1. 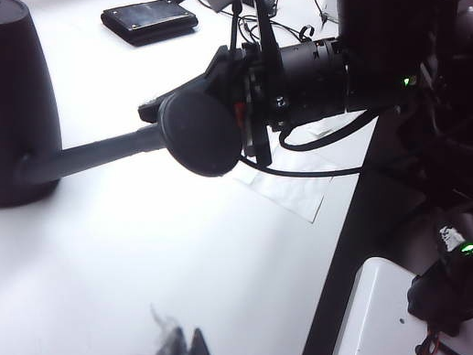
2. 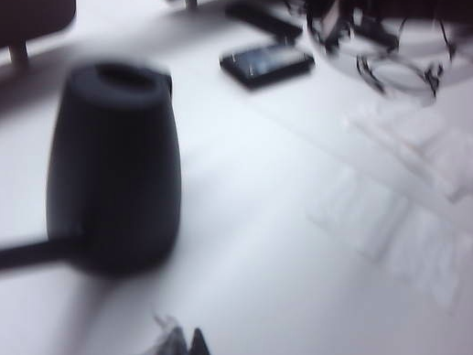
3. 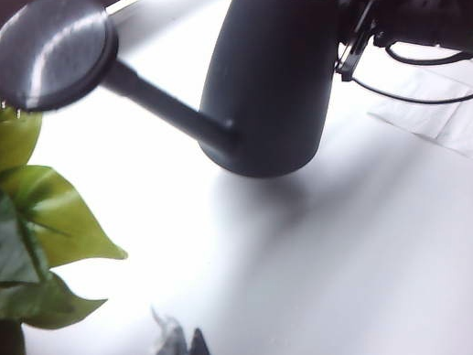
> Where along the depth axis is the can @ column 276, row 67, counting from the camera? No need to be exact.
The can @ column 276, row 67 sits about 349 mm away.
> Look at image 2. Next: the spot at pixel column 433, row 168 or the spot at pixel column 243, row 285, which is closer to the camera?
I'd say the spot at pixel column 243, row 285.
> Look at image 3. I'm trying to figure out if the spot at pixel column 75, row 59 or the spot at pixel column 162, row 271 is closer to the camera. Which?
The spot at pixel column 75, row 59.
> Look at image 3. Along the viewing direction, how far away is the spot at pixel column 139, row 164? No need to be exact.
The depth is 514 mm.
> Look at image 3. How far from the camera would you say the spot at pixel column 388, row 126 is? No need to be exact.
That's 559 mm.
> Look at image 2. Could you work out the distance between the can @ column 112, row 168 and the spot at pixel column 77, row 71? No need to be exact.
Straight line: 85 mm.
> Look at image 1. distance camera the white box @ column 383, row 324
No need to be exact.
441 mm.
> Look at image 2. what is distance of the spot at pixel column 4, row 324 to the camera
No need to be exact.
Roughly 351 mm from the viewpoint.
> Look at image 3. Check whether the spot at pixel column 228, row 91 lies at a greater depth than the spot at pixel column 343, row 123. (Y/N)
N
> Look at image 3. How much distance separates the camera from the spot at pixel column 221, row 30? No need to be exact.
About 370 mm from the camera.
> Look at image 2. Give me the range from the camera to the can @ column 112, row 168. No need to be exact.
Maybe 341 mm.
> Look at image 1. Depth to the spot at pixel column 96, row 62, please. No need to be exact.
Close to 633 mm.
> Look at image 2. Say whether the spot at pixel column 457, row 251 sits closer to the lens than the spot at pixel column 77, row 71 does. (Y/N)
N
